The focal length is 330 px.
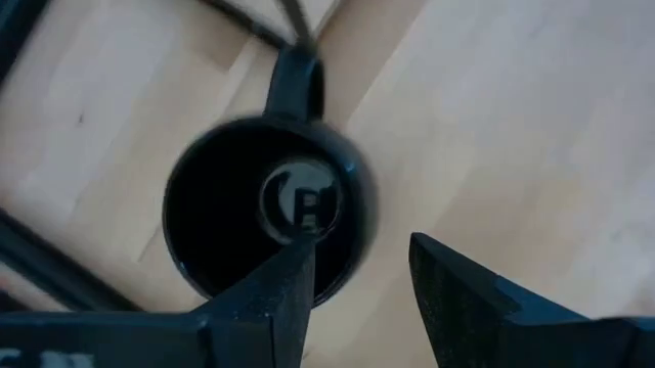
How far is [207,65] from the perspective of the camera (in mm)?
249

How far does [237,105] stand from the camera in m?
0.249

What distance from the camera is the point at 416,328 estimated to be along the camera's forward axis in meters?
0.248

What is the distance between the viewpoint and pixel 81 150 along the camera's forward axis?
0.257 meters

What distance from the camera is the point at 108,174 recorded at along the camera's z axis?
25.6 cm

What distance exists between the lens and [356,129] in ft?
0.805

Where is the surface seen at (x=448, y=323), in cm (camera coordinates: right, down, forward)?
(2.8, 3.2, 7.7)

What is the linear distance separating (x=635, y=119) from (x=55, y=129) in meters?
0.433

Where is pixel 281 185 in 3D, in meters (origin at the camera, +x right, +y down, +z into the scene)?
(-0.033, -0.001, 0.224)

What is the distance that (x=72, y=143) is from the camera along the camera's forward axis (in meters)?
0.257

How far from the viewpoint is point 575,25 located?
0.765ft

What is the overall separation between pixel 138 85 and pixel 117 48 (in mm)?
33

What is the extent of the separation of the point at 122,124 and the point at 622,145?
1.219 feet

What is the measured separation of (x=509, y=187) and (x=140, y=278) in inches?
11.40

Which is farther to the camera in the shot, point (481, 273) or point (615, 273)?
point (615, 273)

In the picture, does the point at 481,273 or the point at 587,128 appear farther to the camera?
the point at 587,128

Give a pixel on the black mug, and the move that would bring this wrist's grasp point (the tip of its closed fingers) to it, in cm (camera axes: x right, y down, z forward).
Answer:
(260,209), offset (-5.7, -0.5, 11.1)

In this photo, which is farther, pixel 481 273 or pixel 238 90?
pixel 238 90
